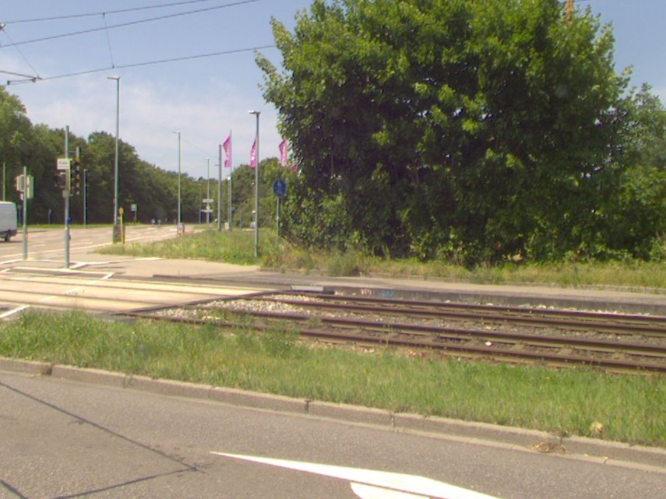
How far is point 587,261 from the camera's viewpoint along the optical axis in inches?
884

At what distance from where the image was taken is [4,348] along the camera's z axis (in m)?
8.28

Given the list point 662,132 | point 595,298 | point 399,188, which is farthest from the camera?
point 399,188

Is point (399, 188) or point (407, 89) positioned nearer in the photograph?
point (407, 89)

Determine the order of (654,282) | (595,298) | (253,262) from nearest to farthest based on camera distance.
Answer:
(595,298)
(654,282)
(253,262)

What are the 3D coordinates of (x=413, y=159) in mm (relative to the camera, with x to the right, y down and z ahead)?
(2520, -2763, 24352)

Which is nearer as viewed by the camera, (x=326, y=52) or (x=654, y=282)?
(x=654, y=282)

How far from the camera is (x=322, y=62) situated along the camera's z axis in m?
24.0

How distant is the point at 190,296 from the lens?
16.4 meters

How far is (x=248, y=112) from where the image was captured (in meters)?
27.6

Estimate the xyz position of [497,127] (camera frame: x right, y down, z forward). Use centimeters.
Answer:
(475, -344, 2253)

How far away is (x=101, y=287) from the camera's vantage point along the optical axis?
18.3 metres

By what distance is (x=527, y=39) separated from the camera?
70.2 ft

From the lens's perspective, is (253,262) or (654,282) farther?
(253,262)

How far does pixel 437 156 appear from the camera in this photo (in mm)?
23914

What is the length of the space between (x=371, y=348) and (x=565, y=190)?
13539 millimetres

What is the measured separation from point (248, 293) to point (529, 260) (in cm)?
978

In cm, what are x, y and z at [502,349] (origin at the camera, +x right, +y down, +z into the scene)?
(217, 123, 1012)

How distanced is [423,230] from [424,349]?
1398 centimetres

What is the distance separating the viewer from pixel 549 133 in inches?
887

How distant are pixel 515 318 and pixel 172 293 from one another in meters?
7.68

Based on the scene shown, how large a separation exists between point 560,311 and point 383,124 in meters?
10.5

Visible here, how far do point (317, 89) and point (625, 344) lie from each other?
15.3m
